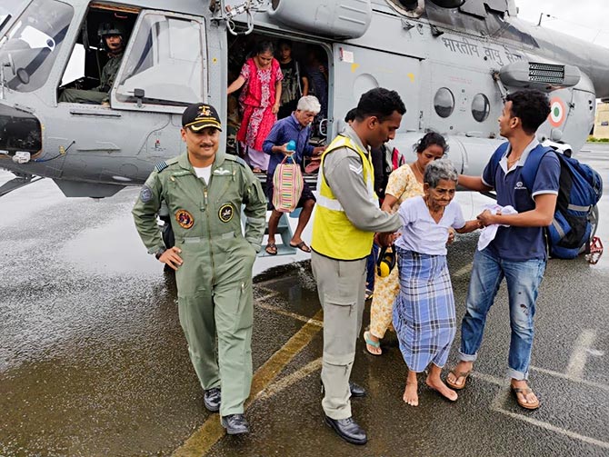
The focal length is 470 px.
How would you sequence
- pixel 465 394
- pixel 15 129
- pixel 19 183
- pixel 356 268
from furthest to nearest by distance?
1. pixel 19 183
2. pixel 15 129
3. pixel 465 394
4. pixel 356 268

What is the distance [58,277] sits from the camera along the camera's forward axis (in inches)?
202

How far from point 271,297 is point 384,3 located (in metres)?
3.88

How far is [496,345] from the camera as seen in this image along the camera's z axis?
3.66 meters

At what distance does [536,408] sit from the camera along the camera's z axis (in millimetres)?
2820

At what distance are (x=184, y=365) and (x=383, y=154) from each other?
2.24 metres

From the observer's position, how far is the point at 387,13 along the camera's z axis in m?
5.81

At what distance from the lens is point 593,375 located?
10.6ft

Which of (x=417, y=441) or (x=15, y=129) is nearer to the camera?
(x=417, y=441)

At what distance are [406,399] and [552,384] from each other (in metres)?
1.04

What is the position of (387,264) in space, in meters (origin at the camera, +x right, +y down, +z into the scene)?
(0.52, 0.23, 2.98)

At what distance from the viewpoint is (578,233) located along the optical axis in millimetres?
2844

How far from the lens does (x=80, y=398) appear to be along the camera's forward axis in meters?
2.84

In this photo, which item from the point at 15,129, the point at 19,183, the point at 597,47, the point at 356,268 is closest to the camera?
the point at 356,268

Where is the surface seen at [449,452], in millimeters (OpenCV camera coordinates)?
(743, 1146, 2430)

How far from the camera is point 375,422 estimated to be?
8.79 ft

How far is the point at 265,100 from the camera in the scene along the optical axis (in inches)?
203

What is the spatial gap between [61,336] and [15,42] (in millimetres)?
2507

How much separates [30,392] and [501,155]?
3.24 metres

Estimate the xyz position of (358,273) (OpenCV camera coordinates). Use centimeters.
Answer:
(29, 23, 250)

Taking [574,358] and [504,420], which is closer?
[504,420]

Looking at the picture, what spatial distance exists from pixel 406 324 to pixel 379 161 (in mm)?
1498

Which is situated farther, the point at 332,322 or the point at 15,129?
the point at 15,129
